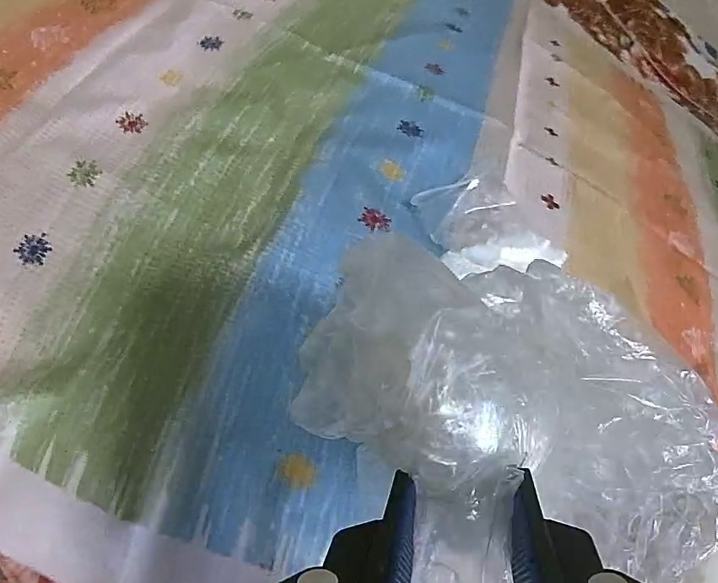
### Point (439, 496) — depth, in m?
~0.121 meters

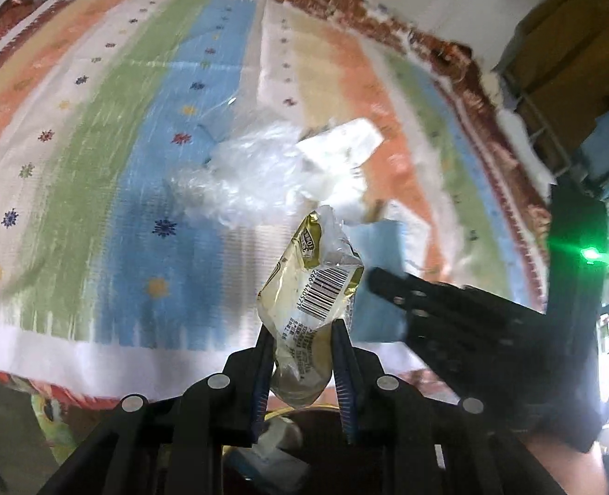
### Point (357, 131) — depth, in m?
~0.306 meters

